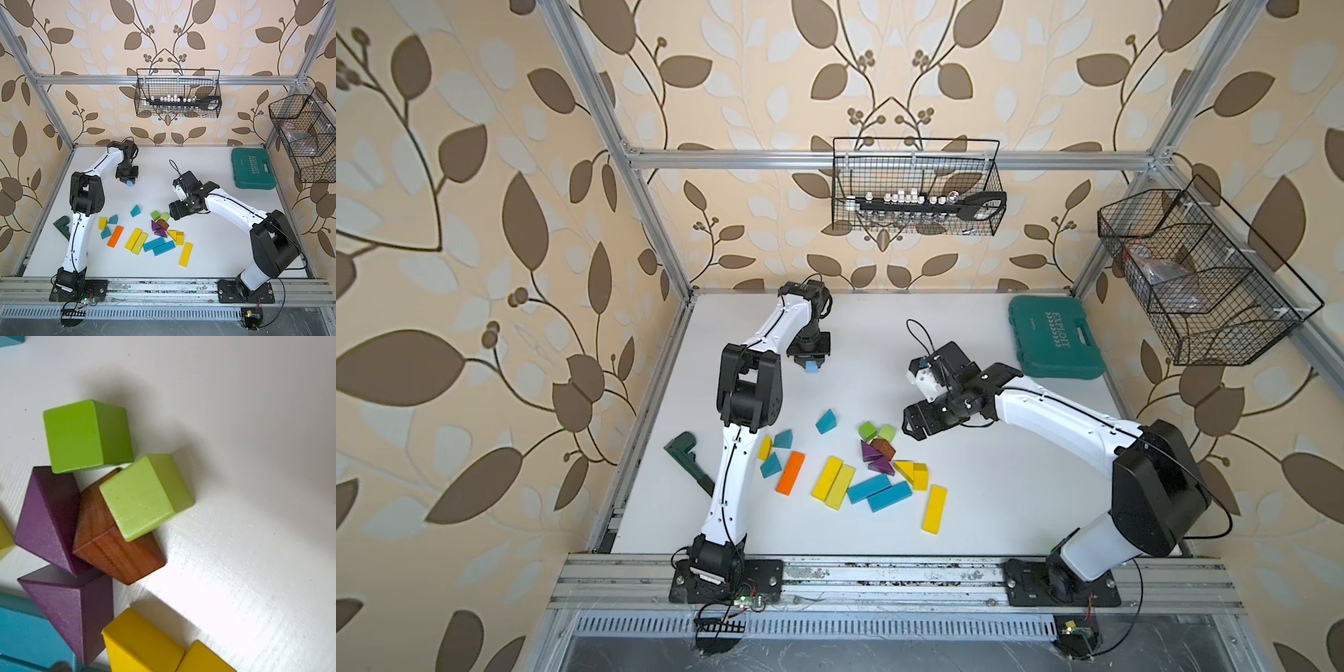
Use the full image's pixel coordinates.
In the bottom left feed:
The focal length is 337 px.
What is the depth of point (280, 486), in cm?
17.2
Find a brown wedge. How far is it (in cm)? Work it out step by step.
Pixel: (118, 554)
Edge pixels: (83, 492), (134, 582)
Size in the image = sqrt((134 - 83)^2 + (582 - 492)^2) = 103 px
Physical size: about 5.5 cm
Depth = focal length * physical size / size in the image = 337 * 5.5 / 103 = 18.0 cm
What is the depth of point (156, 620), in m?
0.195
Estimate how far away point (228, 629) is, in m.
0.186
